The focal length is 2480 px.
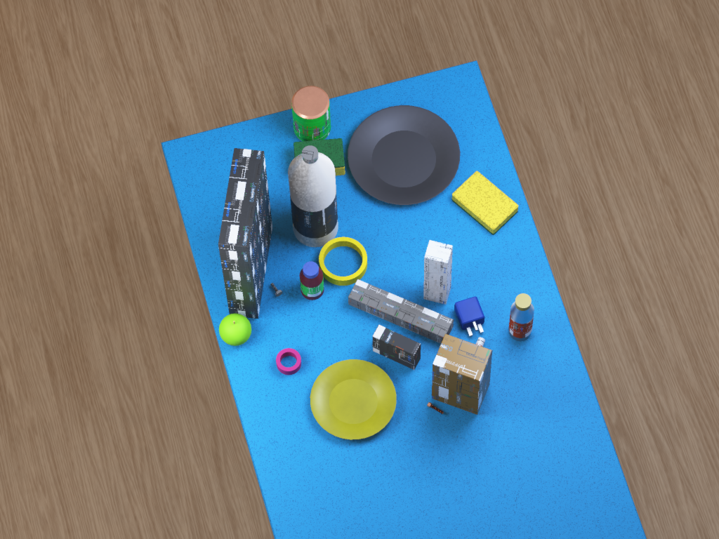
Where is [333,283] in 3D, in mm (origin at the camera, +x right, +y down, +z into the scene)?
(-49, 28, 4769)

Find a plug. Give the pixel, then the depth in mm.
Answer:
[470, 314], 4701 mm

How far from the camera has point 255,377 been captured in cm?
469.1

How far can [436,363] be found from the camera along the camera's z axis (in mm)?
4516

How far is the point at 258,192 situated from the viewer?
4.510m

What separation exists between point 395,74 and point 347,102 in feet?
2.745

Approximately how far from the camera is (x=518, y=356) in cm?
470.0

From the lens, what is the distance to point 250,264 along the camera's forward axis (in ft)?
14.832

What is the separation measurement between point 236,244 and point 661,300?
4.532 feet

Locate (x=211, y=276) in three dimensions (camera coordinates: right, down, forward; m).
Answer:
(-0.285, 0.014, 4.781)

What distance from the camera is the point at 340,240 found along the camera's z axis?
15.692 feet

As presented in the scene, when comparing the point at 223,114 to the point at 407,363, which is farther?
the point at 223,114

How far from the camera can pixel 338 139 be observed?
4.858 meters

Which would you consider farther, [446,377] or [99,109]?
[99,109]

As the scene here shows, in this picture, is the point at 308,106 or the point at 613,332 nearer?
the point at 308,106

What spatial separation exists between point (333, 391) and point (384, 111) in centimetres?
59.9

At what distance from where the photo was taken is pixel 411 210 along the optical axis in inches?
190.31

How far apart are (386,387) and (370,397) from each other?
3.6 centimetres

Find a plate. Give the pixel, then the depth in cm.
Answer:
(353, 399), 466.4 cm
